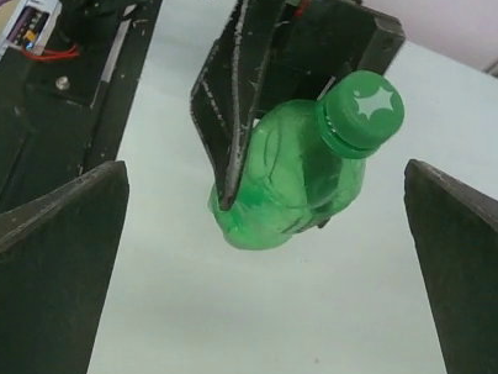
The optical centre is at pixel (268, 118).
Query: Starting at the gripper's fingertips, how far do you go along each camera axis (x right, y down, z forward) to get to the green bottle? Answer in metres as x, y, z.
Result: (0.020, -0.003, 0.062)
